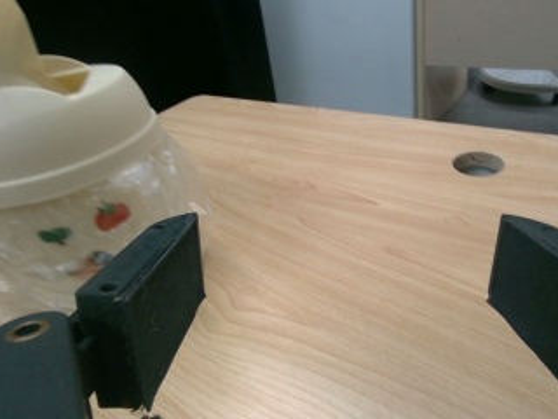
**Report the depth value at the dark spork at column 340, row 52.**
I can't answer that: there isn't a dark spork in the photo.

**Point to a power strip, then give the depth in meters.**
There isn't a power strip in this view.

